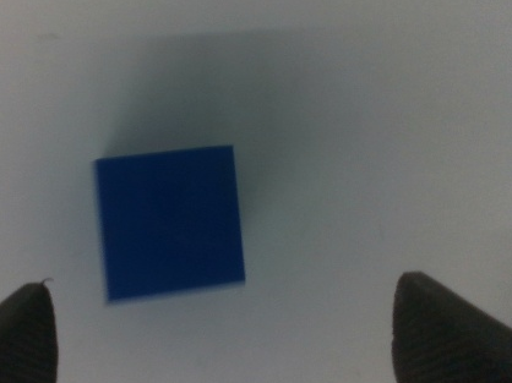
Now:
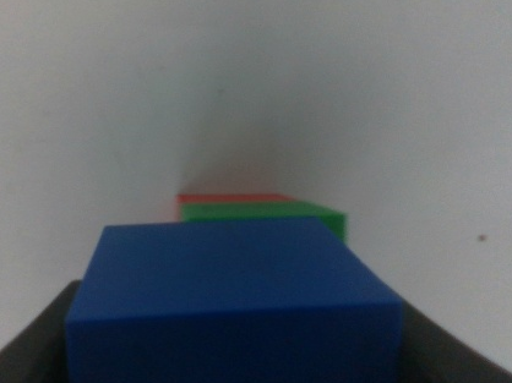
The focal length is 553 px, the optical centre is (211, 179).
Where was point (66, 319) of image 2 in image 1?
on the gripper
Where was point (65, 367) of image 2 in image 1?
on the gripper
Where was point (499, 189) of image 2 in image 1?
out of view
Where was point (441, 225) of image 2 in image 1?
out of view
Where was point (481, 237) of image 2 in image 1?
out of view
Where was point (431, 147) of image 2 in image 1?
out of view
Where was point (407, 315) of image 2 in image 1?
on the gripper
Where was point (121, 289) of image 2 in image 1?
on the gripper
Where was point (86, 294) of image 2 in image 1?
on the gripper
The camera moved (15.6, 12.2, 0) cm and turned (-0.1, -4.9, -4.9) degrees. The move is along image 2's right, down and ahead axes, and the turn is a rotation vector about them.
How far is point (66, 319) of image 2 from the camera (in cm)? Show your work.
Match in image 1: it moves with the camera, so can't triangulate
Estimated depth ≈ 9.4 cm
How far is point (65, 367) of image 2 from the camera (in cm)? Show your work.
Match in image 1: it moves with the camera, so can't triangulate
Estimated depth ≈ 9.3 cm
